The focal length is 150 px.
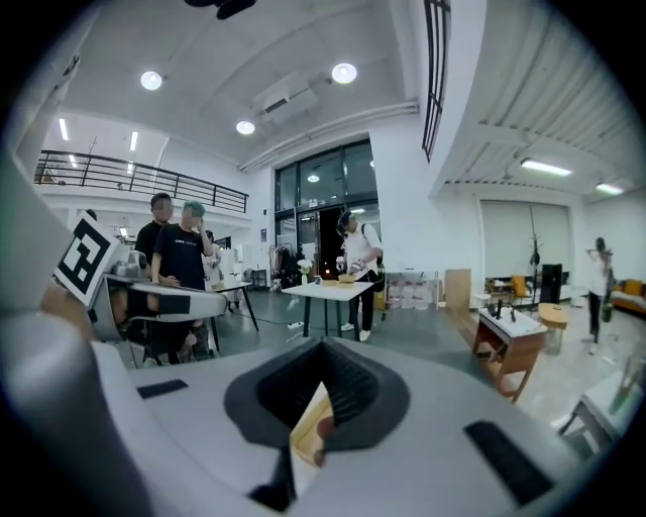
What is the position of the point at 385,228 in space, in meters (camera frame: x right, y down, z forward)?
(1.387, -0.757, 3.333)

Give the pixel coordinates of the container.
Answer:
(310, 430)

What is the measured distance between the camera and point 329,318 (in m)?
2.47

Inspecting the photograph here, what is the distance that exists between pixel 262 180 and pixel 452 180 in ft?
18.39

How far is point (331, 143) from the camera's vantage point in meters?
3.85

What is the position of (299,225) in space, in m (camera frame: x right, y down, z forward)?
(-0.788, -1.109, 4.597)

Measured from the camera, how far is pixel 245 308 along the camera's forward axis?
2987mm

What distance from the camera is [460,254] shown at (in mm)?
2655

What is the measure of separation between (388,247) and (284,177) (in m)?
4.25

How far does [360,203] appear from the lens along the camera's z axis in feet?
12.55

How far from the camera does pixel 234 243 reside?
17.884ft

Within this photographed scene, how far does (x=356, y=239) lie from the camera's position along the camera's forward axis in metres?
1.78

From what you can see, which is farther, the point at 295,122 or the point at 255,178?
the point at 255,178

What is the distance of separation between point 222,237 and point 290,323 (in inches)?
222.79

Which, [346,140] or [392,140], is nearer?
[392,140]

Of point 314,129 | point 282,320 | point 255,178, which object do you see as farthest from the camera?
point 255,178

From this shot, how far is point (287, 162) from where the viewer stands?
455.3cm

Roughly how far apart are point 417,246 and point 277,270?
3.65 m
